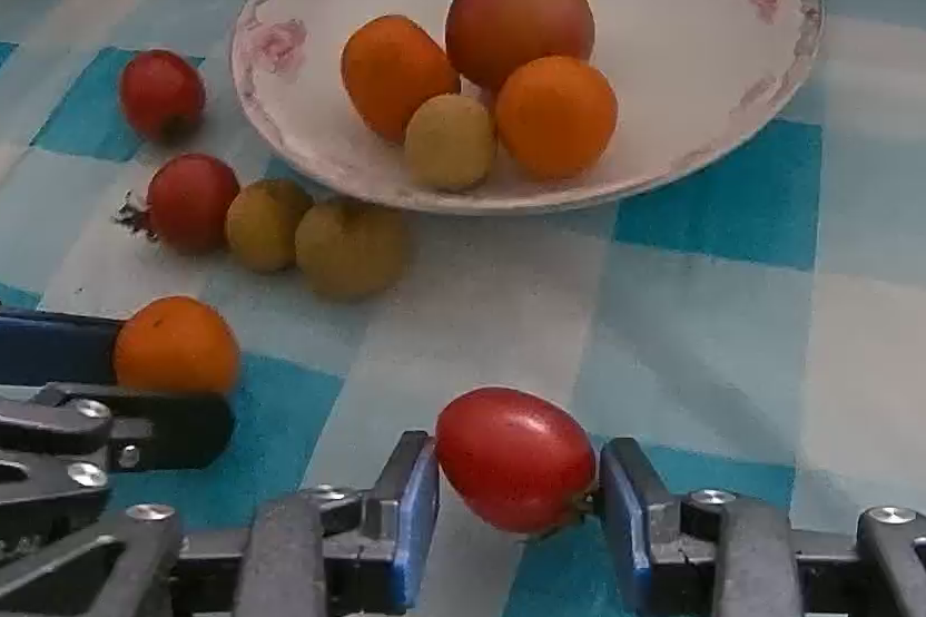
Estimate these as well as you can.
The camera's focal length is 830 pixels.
Is the measured width of the small orange at (x=554, y=105) below 5 cm? Return a boolean.
true
To be placed on the small orange at (x=554, y=105), does the red tomato at (x=511, y=452) have to go down or up in the frame?
up
Is the red tomato at (x=511, y=452) too wide to fit in a gripper that opens to 4 cm? Return a boolean.
false
Quick one: is the small orange at (x=554, y=105) closer to the lens than the red tomato at (x=511, y=452), or farther?
farther
